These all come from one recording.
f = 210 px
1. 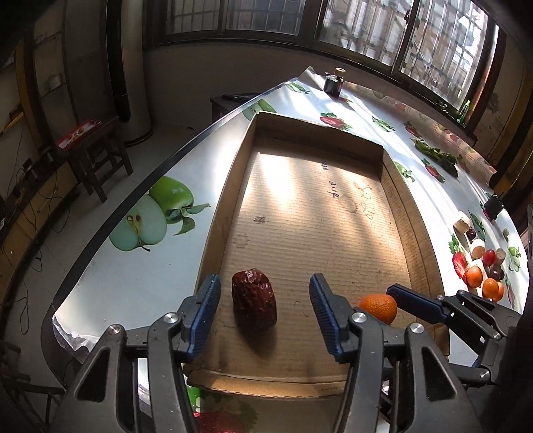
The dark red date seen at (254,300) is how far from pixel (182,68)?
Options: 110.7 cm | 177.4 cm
177.4 cm

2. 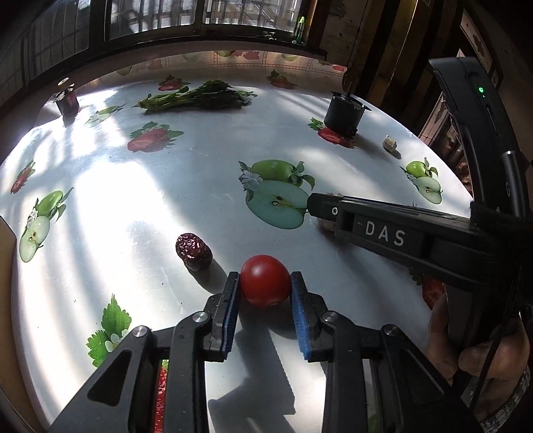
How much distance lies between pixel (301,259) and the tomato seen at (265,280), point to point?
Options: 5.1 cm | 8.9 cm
5.1 cm

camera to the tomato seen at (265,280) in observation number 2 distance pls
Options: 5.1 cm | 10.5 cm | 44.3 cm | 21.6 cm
10.5 cm

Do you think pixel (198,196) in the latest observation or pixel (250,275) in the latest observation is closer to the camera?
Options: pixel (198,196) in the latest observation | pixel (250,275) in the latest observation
pixel (250,275) in the latest observation

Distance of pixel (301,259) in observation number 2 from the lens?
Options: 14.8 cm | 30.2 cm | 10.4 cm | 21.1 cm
14.8 cm

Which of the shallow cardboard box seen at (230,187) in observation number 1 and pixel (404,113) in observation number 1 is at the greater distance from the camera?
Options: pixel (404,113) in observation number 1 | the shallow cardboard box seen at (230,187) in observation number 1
pixel (404,113) in observation number 1

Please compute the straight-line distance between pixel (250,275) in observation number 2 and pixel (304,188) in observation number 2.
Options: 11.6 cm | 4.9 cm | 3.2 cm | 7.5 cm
11.6 cm

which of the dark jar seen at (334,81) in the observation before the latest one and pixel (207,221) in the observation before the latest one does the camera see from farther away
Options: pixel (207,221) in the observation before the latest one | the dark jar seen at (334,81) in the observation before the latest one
the dark jar seen at (334,81) in the observation before the latest one

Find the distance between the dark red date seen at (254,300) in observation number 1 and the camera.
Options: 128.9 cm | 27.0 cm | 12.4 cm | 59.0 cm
12.4 cm

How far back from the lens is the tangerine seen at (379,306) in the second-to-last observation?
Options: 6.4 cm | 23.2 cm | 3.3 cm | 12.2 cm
12.2 cm

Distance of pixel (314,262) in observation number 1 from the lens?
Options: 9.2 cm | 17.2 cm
17.2 cm

